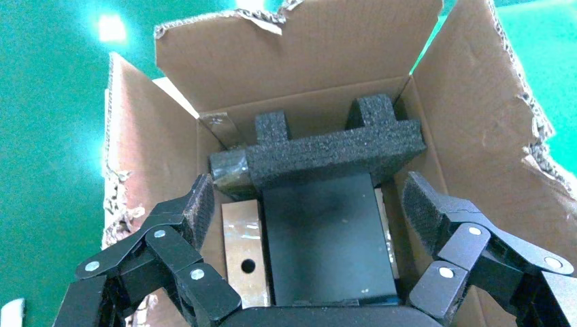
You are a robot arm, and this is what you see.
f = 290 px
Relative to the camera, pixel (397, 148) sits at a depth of 25.6 centimetres.
